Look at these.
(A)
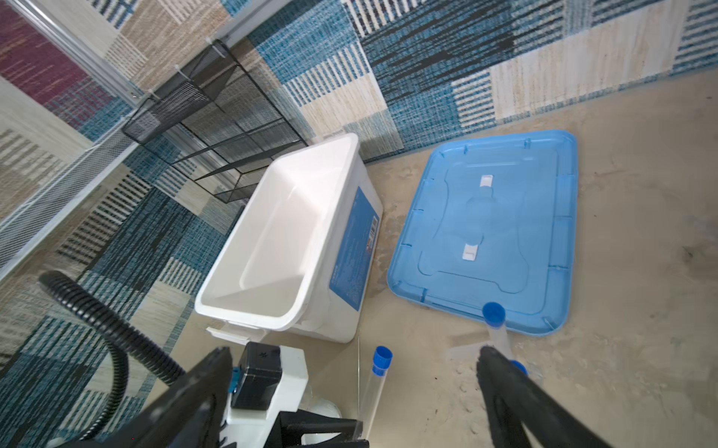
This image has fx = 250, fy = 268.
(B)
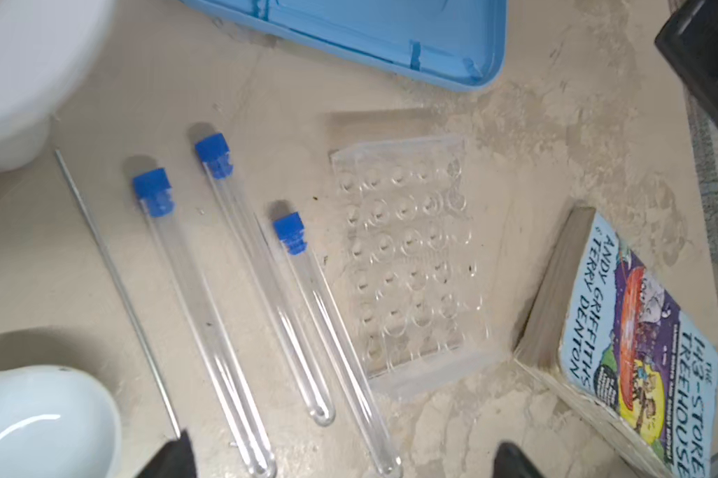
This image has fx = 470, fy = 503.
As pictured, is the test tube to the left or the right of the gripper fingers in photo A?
right
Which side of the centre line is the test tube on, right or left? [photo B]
left
